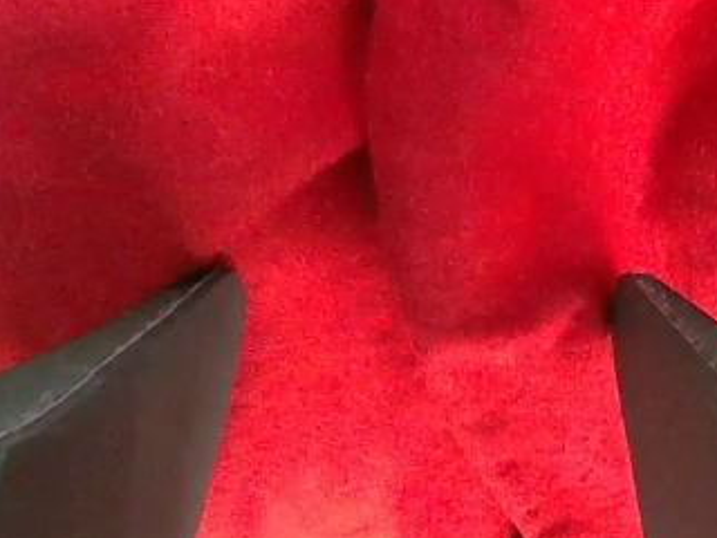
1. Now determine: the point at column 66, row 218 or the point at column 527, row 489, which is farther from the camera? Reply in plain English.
Looking at the point at column 66, row 218 and the point at column 527, row 489, the one further back is the point at column 527, row 489.
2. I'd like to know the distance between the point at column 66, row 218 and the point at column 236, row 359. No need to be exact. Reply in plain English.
A string stretched from the point at column 66, row 218 to the point at column 236, row 359 would measure 4 cm.
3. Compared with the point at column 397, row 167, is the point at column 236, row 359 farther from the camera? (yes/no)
yes
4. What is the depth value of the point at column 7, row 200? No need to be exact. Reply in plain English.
From the viewpoint of this photo, the point at column 7, row 200 is 13 cm away.
